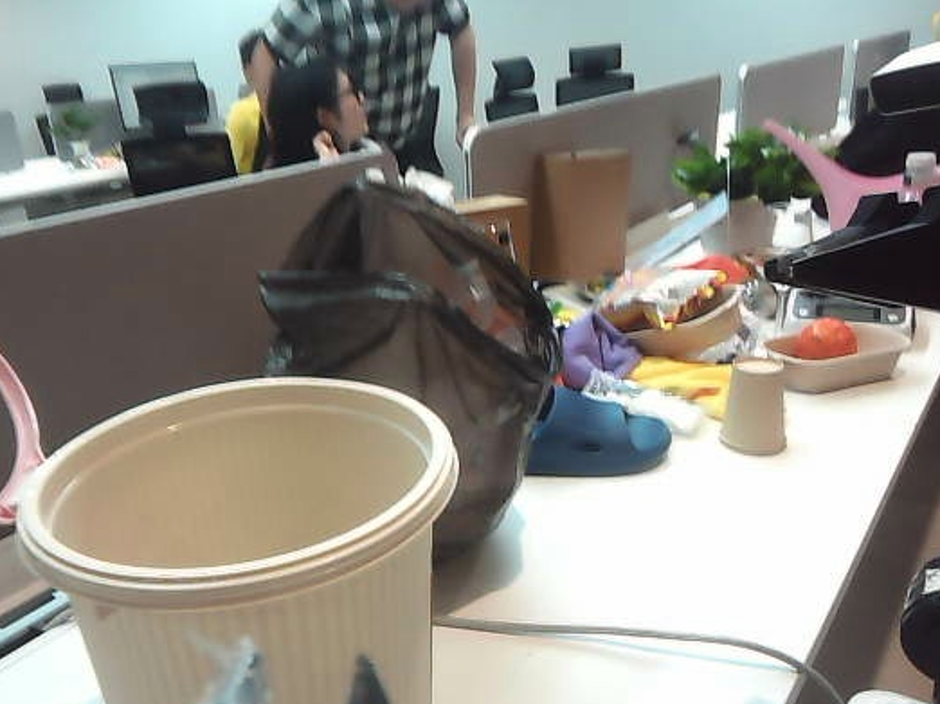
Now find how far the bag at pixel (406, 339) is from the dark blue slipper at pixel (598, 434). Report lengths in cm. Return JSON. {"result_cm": 41.2}
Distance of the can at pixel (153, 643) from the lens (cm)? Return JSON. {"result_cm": 40.0}
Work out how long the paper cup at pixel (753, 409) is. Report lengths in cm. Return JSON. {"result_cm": 11.3}
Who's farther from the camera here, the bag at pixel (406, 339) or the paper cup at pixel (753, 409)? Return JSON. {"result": "paper cup"}
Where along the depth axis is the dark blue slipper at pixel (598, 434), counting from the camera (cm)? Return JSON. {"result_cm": 94.7}
